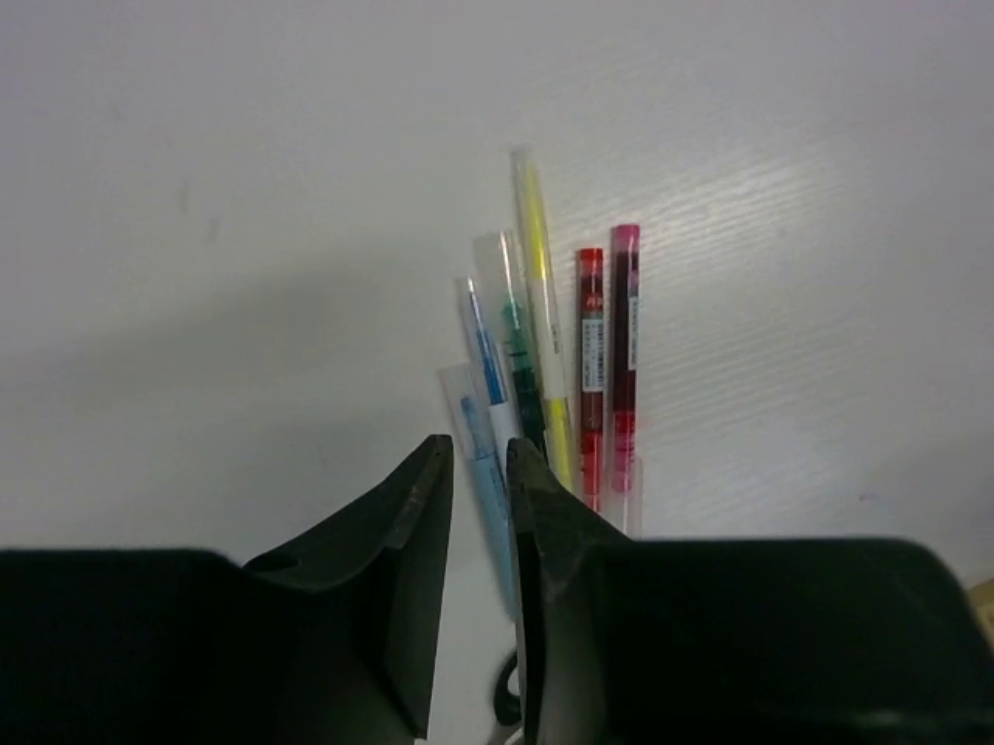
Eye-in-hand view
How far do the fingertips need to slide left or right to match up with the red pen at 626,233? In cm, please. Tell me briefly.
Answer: Roughly 5.6 centimeters to the right.
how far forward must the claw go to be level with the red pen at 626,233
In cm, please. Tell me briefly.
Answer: Approx. 11.5 centimeters.
